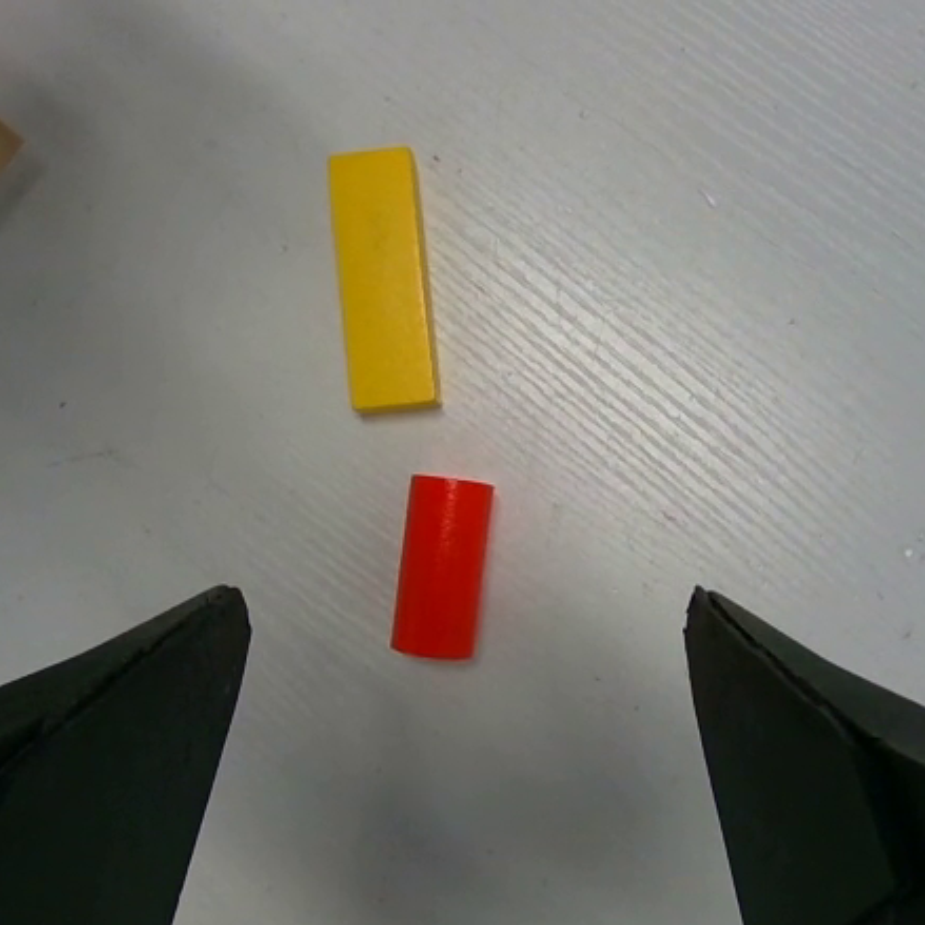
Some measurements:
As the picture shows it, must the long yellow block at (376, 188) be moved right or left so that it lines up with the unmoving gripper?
right
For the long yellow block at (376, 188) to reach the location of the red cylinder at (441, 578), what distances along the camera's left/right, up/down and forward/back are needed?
2.0cm to the right, 11.3cm down, 0.8cm back
